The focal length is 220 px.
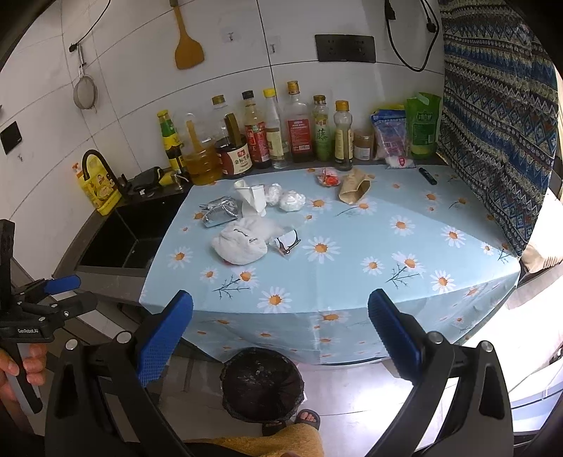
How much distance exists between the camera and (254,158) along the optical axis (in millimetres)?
635

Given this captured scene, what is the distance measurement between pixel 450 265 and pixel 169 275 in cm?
57.3

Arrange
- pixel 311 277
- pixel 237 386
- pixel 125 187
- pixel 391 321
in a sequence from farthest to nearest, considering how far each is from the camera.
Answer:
pixel 125 187, pixel 237 386, pixel 311 277, pixel 391 321

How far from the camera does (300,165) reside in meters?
0.637

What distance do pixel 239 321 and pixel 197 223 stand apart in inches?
10.85

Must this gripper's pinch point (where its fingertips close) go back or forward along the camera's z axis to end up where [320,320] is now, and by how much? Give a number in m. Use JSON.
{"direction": "forward", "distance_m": 0.217}

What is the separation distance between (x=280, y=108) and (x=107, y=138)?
2.355 ft

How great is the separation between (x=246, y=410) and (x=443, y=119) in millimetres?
1141

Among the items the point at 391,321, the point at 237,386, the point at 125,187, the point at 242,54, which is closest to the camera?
the point at 391,321

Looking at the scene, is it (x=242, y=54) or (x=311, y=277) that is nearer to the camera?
(x=311, y=277)

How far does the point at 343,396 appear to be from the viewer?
2.706 feet

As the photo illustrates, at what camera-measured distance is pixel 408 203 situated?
452 millimetres

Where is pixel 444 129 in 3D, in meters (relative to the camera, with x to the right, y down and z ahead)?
(0.573, -0.358, 0.518)

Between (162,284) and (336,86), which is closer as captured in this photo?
(162,284)

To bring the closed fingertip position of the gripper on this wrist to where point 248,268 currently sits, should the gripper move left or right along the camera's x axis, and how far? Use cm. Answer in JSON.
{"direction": "left", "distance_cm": 5.8}

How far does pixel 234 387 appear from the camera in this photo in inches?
21.12

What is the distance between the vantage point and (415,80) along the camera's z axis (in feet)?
1.447

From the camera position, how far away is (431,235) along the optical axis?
0.372 meters

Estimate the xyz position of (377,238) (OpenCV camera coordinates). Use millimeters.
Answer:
(194, 10, 397)

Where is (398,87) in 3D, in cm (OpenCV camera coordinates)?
(36.5, -44.5, 47.3)

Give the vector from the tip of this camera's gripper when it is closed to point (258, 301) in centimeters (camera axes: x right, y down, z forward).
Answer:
(-3.5, 7.7, 21.9)

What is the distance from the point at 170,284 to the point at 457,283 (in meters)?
0.562

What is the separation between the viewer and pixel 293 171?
2.029 feet

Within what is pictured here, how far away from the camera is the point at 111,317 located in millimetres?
679

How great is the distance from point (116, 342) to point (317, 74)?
0.679 meters

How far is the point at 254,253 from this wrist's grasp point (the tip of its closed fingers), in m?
0.256
